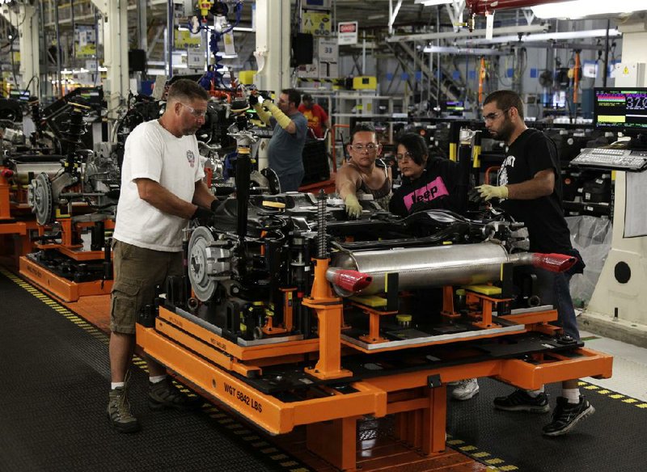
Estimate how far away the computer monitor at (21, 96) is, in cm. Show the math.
Edge pixels: (9, 93), (30, 96)
Physical size: about 34.7 cm
Size in the image = sqrt((30 - 9)^2 + (96 - 93)^2) = 21 px
Focal length: about 860 px
Depth = focal length * physical size / size in the image = 860 * 34.7 / 21 = 1421.0 cm
